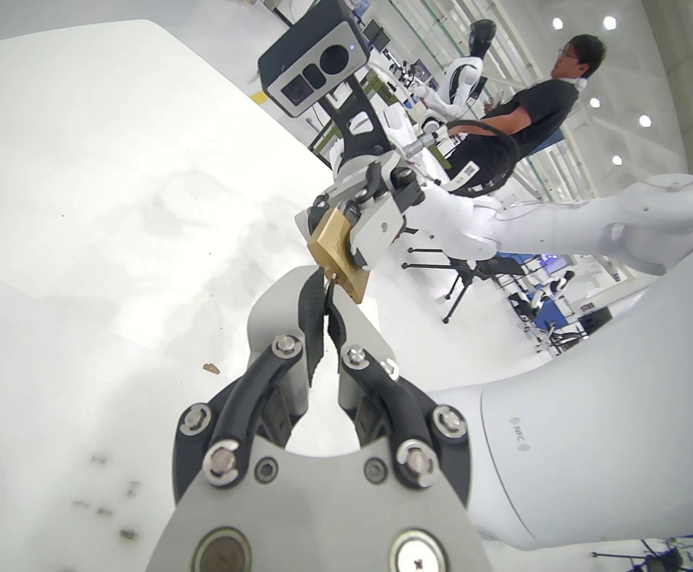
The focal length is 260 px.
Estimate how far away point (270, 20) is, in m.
3.783
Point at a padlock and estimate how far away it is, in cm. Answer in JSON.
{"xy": [338, 251], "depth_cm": 12.9}
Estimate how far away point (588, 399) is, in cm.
26.3
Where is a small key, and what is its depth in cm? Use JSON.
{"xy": [332, 280], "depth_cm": 13.1}
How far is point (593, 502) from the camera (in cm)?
23.2
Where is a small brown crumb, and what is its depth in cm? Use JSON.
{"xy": [210, 368], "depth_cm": 22.0}
